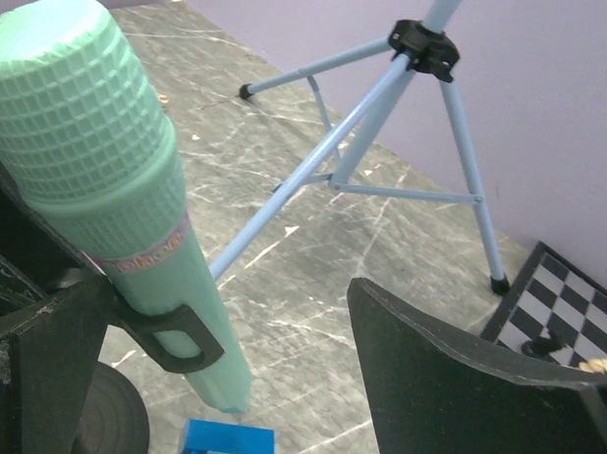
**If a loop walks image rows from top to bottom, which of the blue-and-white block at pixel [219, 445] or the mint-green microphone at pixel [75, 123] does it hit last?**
the blue-and-white block

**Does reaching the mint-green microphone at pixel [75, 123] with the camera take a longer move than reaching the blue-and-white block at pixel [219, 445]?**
no

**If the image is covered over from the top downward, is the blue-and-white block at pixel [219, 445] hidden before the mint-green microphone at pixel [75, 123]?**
no

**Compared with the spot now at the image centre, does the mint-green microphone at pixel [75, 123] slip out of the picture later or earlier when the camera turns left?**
later

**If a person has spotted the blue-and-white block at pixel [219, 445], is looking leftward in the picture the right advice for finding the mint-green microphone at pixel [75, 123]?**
yes

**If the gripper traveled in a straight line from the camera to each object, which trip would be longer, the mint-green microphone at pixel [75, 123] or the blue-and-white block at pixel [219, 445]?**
the blue-and-white block

